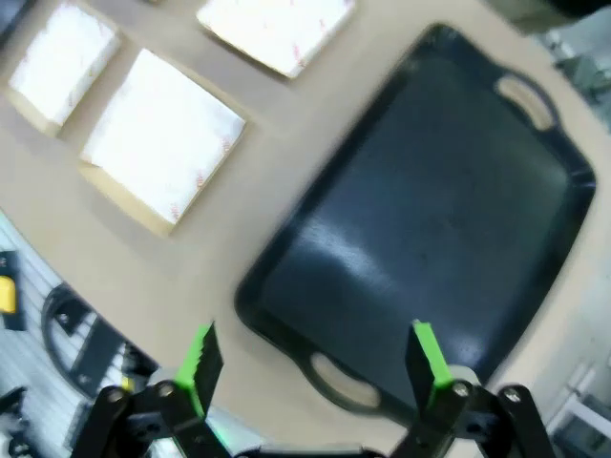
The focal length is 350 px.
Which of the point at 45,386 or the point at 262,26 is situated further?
the point at 45,386

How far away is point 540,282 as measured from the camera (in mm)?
336

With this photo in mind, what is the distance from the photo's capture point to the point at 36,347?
0.477 meters

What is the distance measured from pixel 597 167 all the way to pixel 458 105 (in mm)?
243

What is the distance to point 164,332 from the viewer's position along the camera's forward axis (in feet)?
1.115

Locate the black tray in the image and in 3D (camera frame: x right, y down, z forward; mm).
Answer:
(431, 218), at (127, -20, 339)

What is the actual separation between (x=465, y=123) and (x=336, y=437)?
1.241ft

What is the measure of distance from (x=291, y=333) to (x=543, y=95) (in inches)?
15.34

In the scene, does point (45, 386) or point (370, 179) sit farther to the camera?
point (45, 386)

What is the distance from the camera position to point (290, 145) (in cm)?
33.5

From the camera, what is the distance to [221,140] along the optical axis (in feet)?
1.090

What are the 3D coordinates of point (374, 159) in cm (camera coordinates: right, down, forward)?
(6.8, -7.8, 33.4)

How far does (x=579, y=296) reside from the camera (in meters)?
0.356

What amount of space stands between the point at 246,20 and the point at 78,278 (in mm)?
344

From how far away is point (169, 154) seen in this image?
331 mm

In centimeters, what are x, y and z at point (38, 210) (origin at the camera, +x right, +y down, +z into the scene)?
(-32.1, -3.3, 32.7)

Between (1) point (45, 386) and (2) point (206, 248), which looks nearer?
(2) point (206, 248)

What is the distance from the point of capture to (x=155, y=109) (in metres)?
0.327

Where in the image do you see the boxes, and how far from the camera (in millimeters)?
(161,154), 330 millimeters
